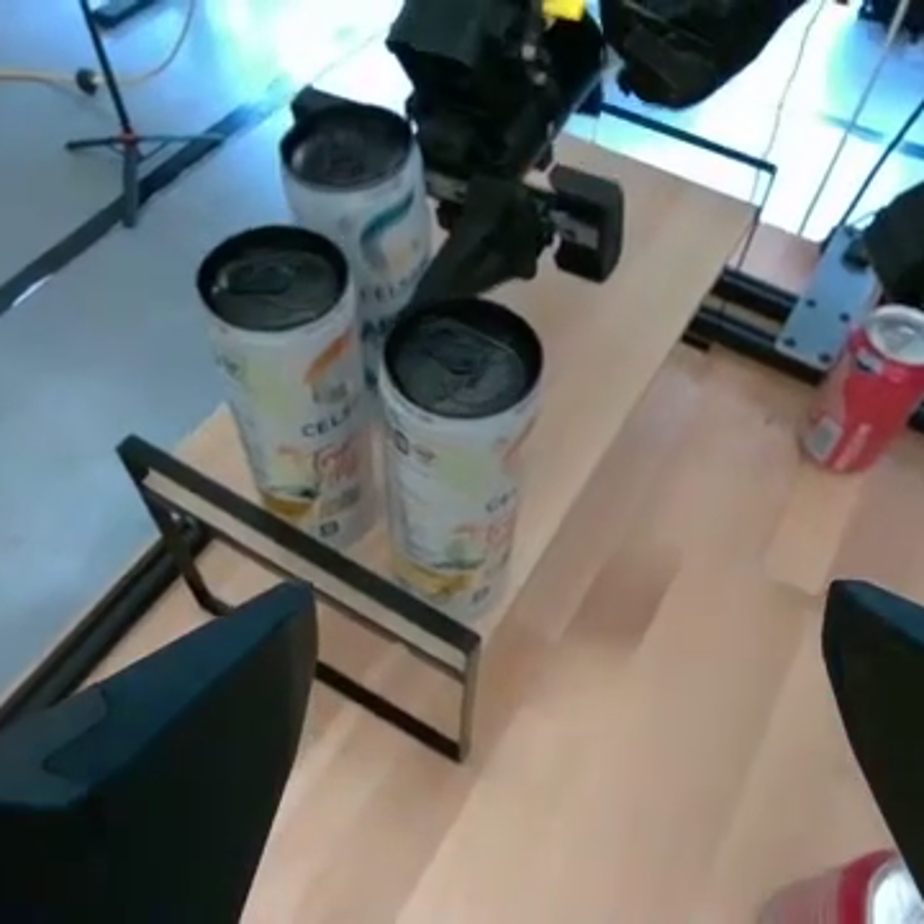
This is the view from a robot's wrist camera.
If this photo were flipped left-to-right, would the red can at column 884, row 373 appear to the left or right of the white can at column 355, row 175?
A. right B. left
B

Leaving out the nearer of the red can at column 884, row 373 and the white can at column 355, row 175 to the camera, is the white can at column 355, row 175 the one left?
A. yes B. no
B

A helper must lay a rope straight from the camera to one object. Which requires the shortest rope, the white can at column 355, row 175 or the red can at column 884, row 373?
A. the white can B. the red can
A

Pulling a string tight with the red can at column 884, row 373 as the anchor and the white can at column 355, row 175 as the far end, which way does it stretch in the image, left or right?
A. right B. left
B

